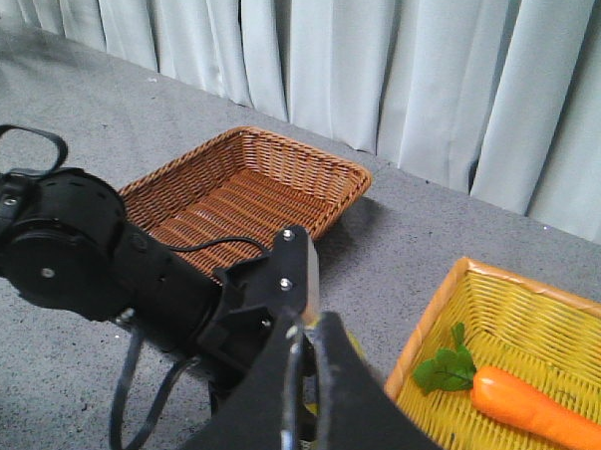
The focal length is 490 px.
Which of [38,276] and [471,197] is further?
[471,197]

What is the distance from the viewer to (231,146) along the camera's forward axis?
2.306 ft

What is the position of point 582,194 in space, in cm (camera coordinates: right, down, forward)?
(34.9, -3.8, 60.8)

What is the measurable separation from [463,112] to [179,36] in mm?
573

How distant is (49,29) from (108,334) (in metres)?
1.022

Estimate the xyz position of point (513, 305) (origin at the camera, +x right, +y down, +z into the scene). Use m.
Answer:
(0.208, 0.078, 0.481)

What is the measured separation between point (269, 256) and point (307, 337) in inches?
8.71

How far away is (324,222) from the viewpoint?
54.6 cm

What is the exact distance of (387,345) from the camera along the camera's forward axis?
1.633ft

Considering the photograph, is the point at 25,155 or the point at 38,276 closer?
the point at 38,276

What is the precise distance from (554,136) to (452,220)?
157mm

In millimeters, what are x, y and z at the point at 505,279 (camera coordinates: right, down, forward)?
(201, 53, 482)

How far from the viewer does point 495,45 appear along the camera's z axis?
0.562 meters

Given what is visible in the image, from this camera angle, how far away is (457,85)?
0.601 m

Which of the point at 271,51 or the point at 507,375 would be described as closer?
the point at 507,375

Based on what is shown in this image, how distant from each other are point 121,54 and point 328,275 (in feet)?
2.608

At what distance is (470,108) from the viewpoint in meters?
0.611

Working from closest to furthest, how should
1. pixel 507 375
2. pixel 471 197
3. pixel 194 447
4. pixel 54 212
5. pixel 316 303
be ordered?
pixel 194 447
pixel 54 212
pixel 316 303
pixel 507 375
pixel 471 197

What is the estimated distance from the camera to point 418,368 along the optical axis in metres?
0.412

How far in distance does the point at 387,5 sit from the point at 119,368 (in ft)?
1.769

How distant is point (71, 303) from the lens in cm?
26.9

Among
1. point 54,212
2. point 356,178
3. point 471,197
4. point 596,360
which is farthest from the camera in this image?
point 471,197

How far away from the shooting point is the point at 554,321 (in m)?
0.463
